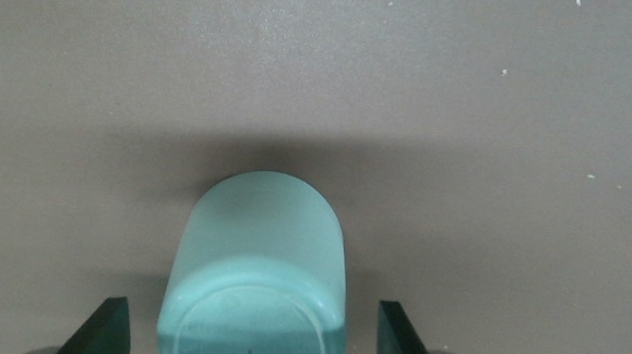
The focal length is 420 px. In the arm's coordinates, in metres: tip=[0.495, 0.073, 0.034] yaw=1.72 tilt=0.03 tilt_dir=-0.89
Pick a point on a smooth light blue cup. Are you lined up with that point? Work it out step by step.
Smooth light blue cup: at (252, 324)
Spot straight below the gripper: (257, 310)
Gap right in the picture ≈ 0.003 m
Gap up in the picture ≈ 0.019 m (as if seen from straight overhead; perspective puts the point's pixel below the landing spot)
Picture right, in the arm's axes = (cos(yaw), sin(yaw)) = (cos(1.72), sin(1.72)) = (-0.149, 0.989)
Picture up, in the arm's axes = (-sin(yaw), cos(yaw)) = (-0.989, -0.149)
Move = gap right × picture right + gap up × picture up = 0.003 × (-0.149, 0.989) + 0.019 × (-0.989, -0.149) = (-0.019, 0.000) m
New position = tip + move = (0.495, 0.073) + (-0.019, 0.000) = (0.476, 0.073) m
Length of the move = √((-0.019)² + 0.000²) = 0.019 m
Lined up (within 0.02 m)? 0.019 < 0.02, so yes
